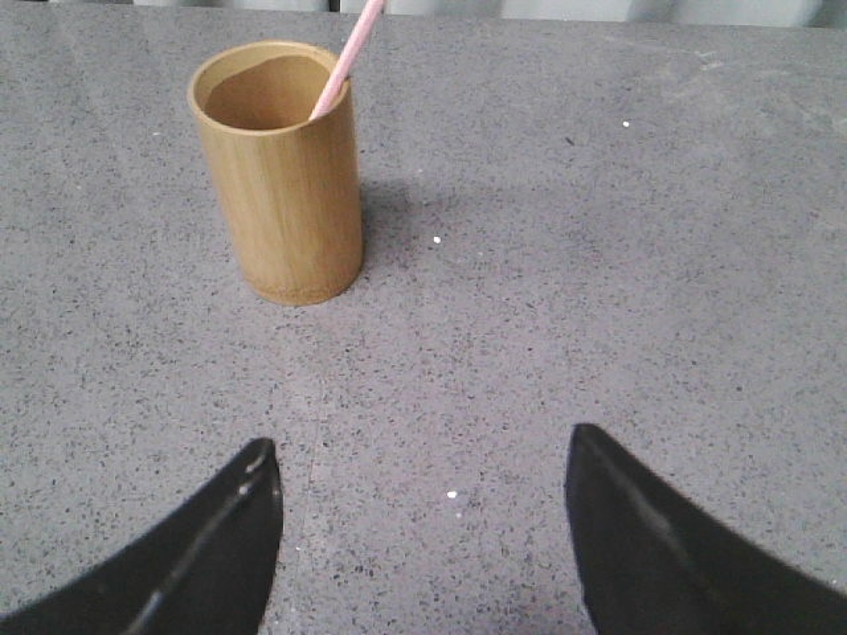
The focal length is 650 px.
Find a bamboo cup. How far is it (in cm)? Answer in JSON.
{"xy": [283, 168], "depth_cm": 31.5}
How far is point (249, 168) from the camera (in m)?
0.314
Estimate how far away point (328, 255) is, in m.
0.376
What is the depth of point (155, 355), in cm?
37.7
